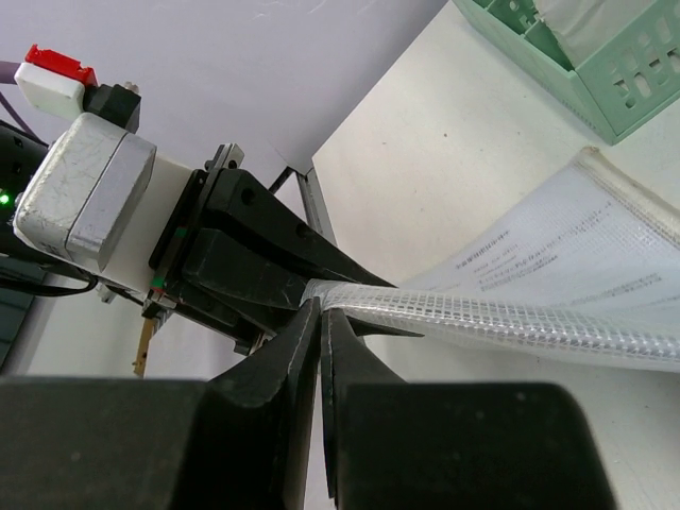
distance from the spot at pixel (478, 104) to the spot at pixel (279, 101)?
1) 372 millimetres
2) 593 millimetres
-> 1)
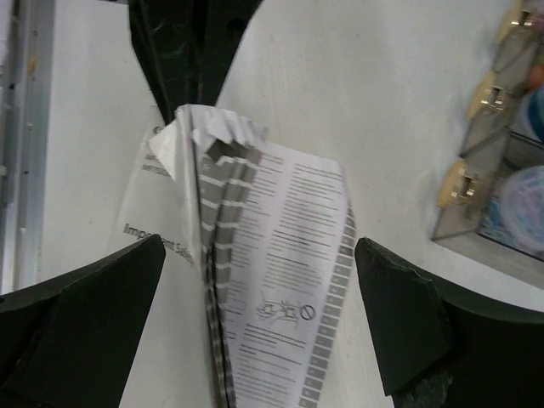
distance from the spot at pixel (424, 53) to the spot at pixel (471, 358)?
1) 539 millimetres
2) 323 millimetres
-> 2)
